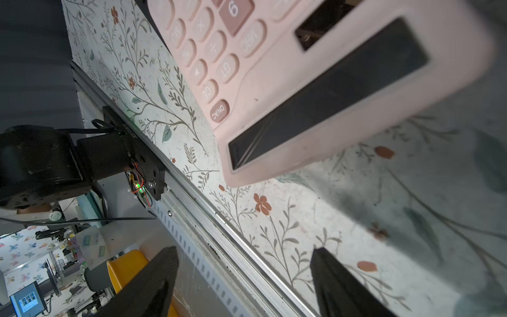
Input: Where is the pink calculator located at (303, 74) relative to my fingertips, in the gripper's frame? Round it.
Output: It's 2 centimetres right, 8 centimetres up and 2 centimetres forward.
